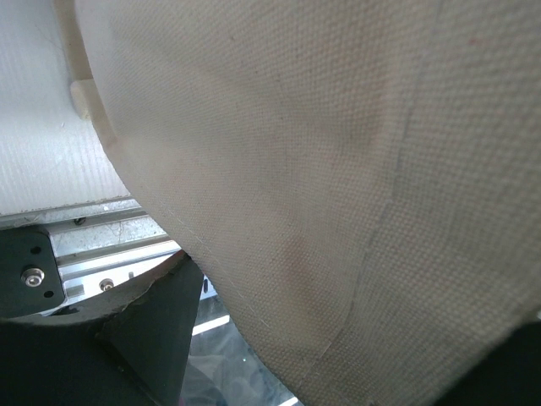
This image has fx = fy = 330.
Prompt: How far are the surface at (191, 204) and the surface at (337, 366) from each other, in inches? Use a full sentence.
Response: Taking depth into account, the surface at (191, 204) and the surface at (337, 366) are 2.7 in apart.

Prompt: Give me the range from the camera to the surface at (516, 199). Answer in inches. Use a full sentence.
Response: From the viewpoint of this photo, the surface at (516, 199) is 1.9 in away.

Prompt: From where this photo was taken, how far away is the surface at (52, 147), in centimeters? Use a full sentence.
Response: The surface at (52, 147) lies at roughly 21.5 cm from the camera.

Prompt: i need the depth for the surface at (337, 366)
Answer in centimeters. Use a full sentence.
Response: The surface at (337, 366) is at a depth of 7.9 cm.

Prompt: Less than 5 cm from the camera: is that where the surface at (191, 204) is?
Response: no

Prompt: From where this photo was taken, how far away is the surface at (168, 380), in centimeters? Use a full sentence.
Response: Measured from the camera, the surface at (168, 380) is 9.5 cm away.

